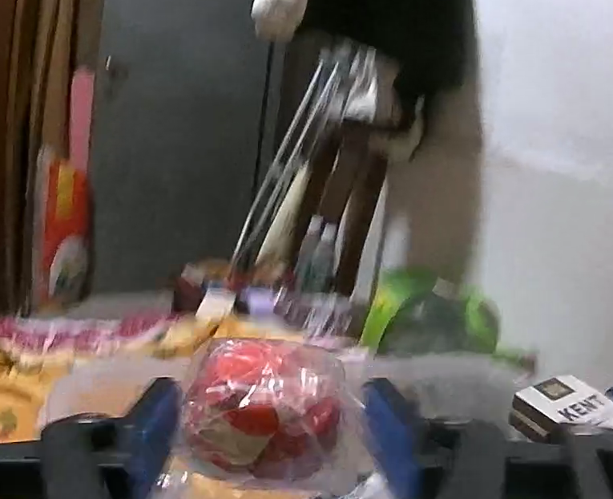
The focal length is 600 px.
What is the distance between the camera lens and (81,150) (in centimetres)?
237.0

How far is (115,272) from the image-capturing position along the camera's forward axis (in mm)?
2534

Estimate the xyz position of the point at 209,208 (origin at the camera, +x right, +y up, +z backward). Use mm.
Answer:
(-429, 180, -2623)

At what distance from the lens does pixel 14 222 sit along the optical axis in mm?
2148

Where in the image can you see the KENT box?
(572, 408)

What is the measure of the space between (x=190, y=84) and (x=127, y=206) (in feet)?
1.934

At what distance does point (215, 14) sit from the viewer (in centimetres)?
239.3

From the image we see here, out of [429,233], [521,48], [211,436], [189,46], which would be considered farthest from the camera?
[189,46]

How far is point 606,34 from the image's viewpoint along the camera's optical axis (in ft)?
2.823

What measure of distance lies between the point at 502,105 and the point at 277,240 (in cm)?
85.8

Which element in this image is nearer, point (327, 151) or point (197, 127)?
point (327, 151)

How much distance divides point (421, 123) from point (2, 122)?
4.888 feet

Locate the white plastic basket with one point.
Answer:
(110, 384)

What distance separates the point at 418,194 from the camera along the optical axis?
1416mm

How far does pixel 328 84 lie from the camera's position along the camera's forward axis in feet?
5.588

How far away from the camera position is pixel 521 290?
1074 millimetres

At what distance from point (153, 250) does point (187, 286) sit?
1036 millimetres

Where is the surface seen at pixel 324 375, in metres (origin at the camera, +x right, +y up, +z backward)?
(0.004, -0.030, -0.143)

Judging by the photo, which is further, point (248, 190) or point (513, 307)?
point (248, 190)
